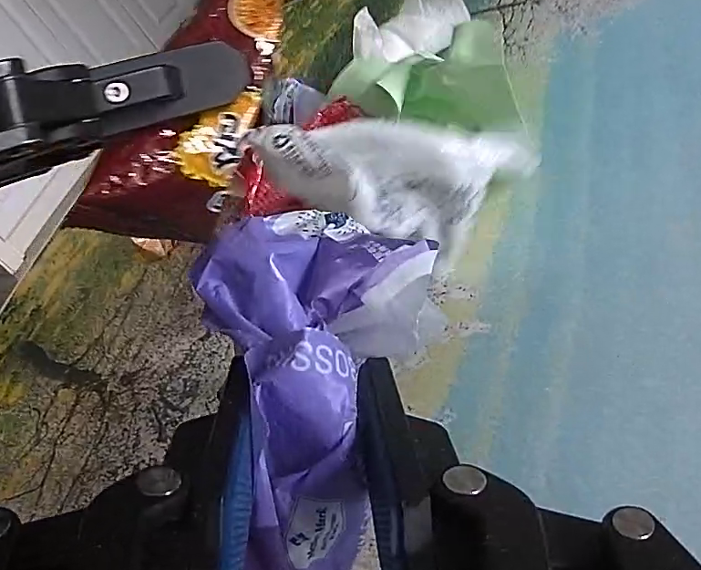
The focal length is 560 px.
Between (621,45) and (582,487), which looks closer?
(582,487)

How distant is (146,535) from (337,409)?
4.6 cm

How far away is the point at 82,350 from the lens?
291 millimetres

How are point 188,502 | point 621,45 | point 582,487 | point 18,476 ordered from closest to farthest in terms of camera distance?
point 188,502, point 582,487, point 621,45, point 18,476

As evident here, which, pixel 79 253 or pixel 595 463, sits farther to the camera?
pixel 79 253

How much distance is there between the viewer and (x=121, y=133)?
13.1 centimetres

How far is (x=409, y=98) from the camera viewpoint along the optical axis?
0.223 m

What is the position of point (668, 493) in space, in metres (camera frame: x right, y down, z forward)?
(0.081, 0.054, 0.119)

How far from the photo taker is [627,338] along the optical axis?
15.0cm

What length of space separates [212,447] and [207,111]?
95mm

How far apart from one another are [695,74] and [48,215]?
2.078 metres

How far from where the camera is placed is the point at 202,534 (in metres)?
0.074

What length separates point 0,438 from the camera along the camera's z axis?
28.3 cm

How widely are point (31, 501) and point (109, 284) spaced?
0.466 feet

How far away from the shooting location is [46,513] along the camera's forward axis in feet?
0.732

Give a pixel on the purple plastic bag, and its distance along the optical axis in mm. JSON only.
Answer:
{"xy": [307, 374], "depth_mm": 107}

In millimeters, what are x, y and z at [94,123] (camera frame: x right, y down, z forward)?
(-61, -38, 119)

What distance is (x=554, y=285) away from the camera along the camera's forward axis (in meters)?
0.175
